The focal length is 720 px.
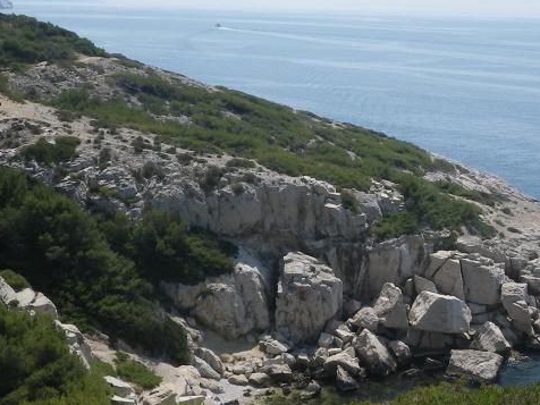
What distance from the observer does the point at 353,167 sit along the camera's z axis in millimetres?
40751

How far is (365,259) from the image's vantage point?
32407 millimetres

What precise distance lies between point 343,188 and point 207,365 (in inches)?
519

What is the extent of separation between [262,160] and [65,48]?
21.7m

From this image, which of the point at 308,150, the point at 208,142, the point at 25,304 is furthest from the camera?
the point at 308,150

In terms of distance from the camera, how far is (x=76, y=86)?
43.7 meters

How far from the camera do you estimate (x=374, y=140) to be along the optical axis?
50.8m

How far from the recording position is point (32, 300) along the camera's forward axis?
21.9m

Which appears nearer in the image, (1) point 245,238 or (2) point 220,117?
(1) point 245,238

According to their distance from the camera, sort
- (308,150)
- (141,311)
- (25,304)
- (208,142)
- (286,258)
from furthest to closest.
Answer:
(308,150) > (208,142) > (286,258) > (141,311) > (25,304)

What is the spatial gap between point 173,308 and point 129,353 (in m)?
4.08

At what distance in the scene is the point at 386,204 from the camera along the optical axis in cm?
3574

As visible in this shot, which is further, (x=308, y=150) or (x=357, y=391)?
(x=308, y=150)

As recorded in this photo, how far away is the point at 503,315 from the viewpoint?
3064cm

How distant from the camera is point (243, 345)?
28.3 meters

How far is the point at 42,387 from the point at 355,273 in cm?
1857

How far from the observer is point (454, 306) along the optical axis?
94.6 ft

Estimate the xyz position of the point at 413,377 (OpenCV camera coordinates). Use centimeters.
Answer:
(550, 668, 2663)

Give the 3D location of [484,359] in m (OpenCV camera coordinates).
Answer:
(8.33, 6.05, 26.89)

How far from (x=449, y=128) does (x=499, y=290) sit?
148 feet

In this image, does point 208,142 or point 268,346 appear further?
point 208,142

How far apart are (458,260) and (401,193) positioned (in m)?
6.62

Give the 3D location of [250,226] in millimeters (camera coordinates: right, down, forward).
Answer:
(-869, 1100, 32155)
